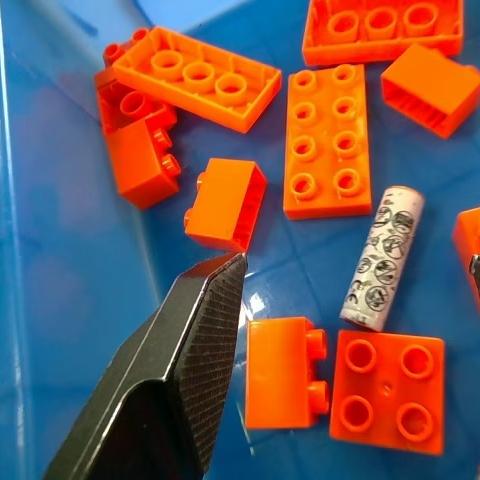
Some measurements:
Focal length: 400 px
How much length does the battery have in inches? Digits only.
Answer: 2.0
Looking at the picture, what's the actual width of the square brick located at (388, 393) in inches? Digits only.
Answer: 1.2
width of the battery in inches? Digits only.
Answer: 0.6
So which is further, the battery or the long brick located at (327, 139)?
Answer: long brick
